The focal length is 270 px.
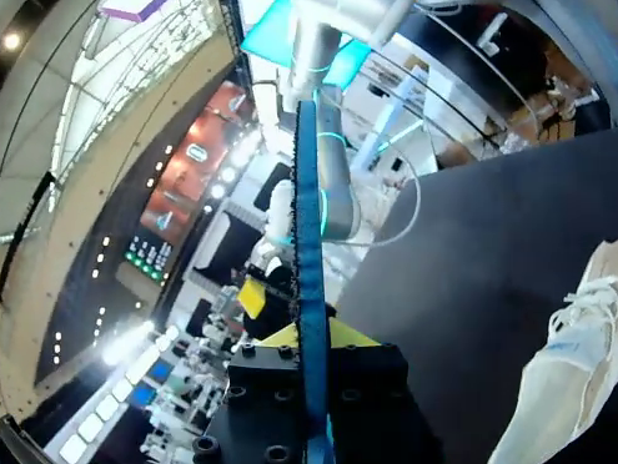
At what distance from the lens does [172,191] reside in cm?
612.0

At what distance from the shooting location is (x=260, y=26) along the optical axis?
1.097 meters

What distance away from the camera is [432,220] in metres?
0.699

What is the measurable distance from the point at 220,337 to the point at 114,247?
368.2 cm

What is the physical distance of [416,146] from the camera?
131.22 inches

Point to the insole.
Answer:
(306, 251)

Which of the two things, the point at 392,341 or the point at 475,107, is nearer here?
the point at 392,341

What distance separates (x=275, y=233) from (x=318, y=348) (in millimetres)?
457

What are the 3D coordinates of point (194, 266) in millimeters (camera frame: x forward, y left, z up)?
(6536, 3053, -936)

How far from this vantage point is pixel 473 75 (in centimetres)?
145.3

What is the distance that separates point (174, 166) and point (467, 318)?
22.992 feet

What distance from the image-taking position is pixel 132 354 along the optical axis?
5.399m

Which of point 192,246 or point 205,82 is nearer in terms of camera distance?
point 205,82

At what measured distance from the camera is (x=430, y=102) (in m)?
1.811

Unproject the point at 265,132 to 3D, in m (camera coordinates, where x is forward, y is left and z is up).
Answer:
(6.290, 1.120, 2.495)

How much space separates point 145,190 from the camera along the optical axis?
5.659 m

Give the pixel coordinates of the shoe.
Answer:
(571, 368)

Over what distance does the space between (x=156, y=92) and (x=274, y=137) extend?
3.120 meters

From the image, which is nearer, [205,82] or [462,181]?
[462,181]
